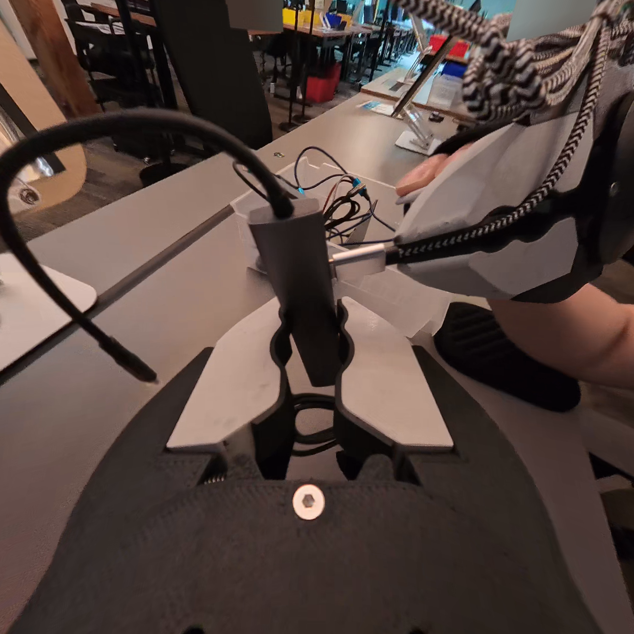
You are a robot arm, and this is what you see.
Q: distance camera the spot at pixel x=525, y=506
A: 2 in
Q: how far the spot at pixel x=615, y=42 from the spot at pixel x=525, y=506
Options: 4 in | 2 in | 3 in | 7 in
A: 7 in
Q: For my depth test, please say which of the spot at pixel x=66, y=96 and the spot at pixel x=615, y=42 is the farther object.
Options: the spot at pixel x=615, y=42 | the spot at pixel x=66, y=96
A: the spot at pixel x=66, y=96
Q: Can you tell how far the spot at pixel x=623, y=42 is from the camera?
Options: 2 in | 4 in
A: 4 in
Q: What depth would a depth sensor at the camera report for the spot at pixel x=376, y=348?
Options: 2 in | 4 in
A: 4 in
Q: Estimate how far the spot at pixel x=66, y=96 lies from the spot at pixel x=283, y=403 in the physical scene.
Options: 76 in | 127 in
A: 127 in
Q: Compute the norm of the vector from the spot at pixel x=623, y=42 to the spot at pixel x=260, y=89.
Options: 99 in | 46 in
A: 46 in
